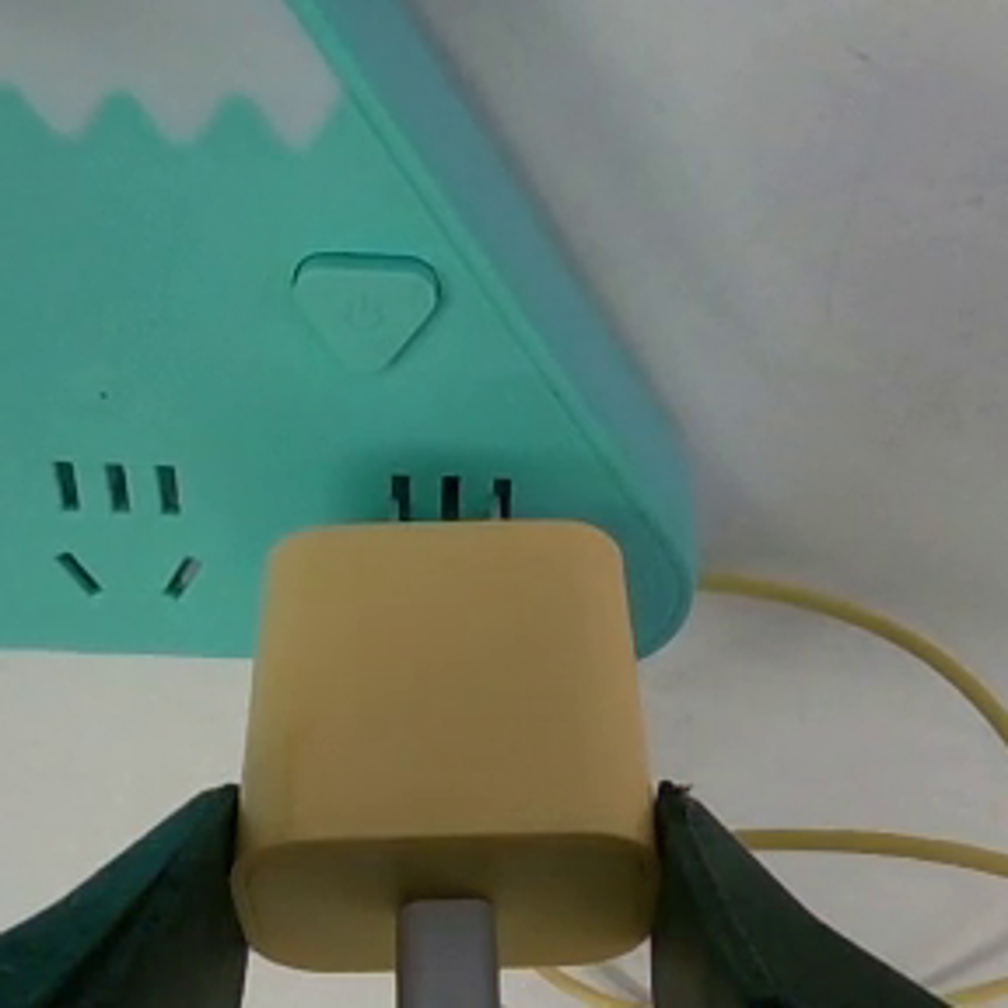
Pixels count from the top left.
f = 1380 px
As seen in the frame, should the teal triangular power strip be carried up or down to reach the yellow plug?
A: down
B: up
Answer:
A
In the camera view, which way is the yellow plug from the teal triangular power strip: left or right?
A: left
B: right
Answer:
B
Is the yellow plug over 2 inches across?
A: Yes
B: No
Answer:
B
